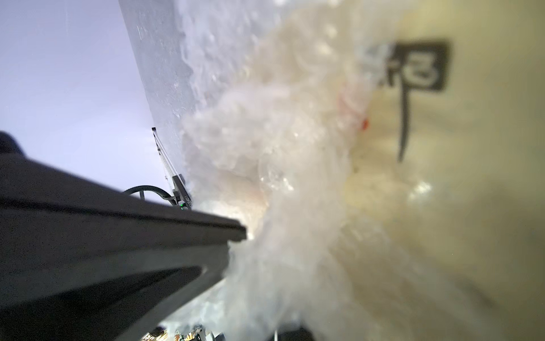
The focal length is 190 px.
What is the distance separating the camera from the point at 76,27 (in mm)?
360

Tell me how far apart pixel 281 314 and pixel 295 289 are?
1.0 cm

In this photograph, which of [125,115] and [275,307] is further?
[125,115]

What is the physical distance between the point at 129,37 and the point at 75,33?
86 millimetres

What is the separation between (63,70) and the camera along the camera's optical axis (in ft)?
1.227

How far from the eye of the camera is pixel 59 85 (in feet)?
1.244

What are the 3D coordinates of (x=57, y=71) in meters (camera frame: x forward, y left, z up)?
(0.370, 0.416, 0.174)

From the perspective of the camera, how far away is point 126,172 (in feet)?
1.799

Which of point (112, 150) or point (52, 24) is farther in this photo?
point (112, 150)

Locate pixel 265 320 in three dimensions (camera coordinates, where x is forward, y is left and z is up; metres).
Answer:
(0.062, 0.002, -0.046)

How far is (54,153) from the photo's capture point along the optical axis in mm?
419

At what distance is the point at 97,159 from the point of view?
1.581 ft

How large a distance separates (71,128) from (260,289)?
568mm

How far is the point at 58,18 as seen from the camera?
345mm

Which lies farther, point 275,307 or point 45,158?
point 45,158

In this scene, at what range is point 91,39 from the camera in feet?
1.240
